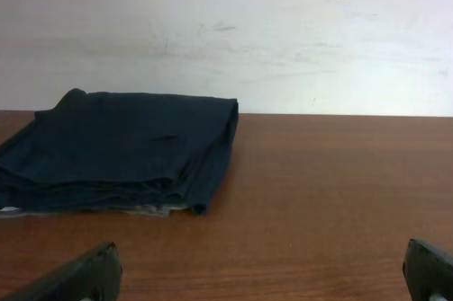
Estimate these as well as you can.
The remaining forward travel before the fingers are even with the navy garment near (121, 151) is 27.6 cm.
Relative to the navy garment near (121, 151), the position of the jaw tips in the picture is lower.
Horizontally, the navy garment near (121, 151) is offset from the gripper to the left.
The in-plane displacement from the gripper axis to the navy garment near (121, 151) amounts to 19.0 cm to the left and 9.5 cm down.
